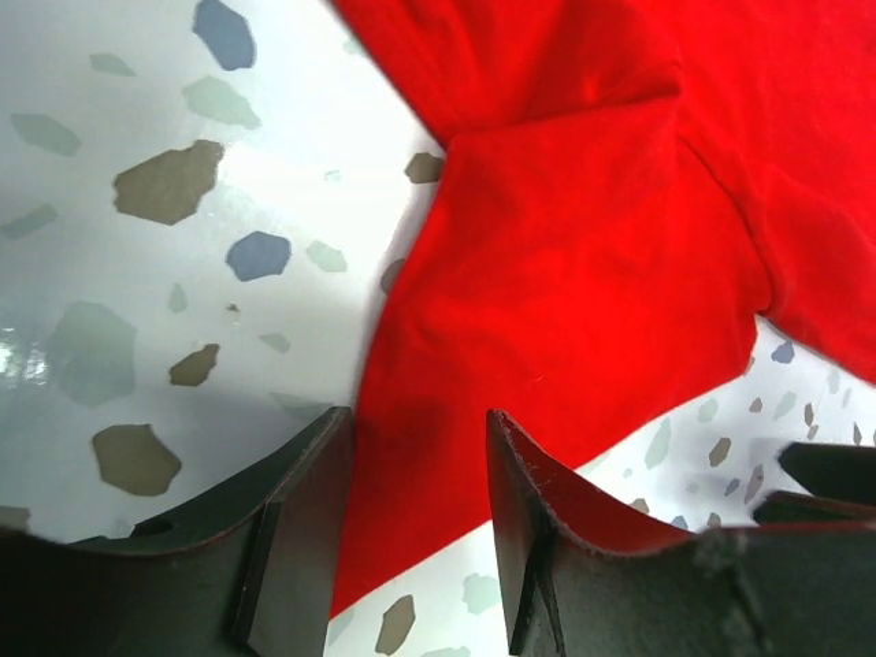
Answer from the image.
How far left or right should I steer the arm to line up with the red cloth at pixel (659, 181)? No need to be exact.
Close to 8 cm to the right.
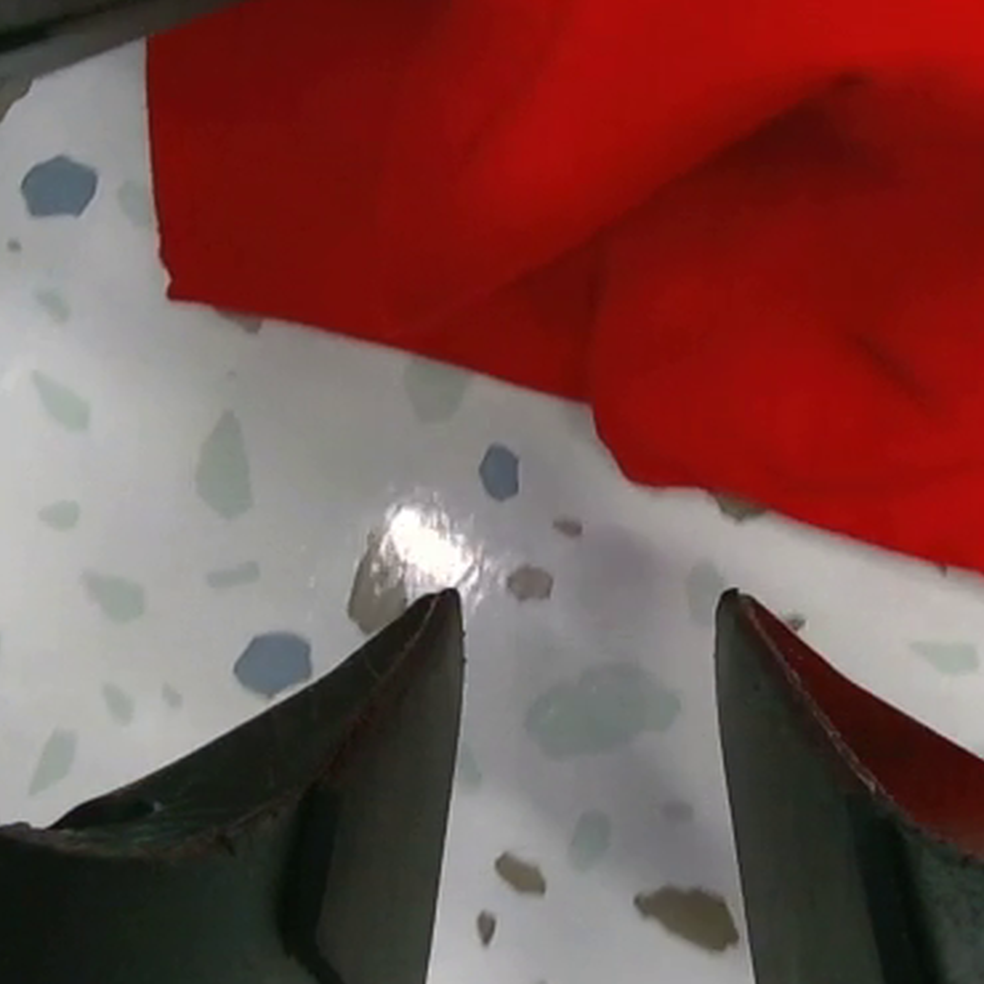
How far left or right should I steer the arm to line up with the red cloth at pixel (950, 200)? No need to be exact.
Close to 6 cm to the right.
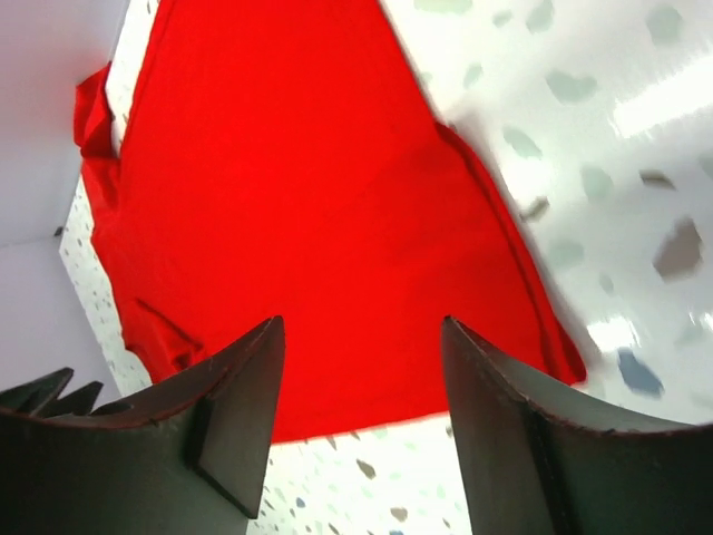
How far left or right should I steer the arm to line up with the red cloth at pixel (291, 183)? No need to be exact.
Close to 5 cm to the left.
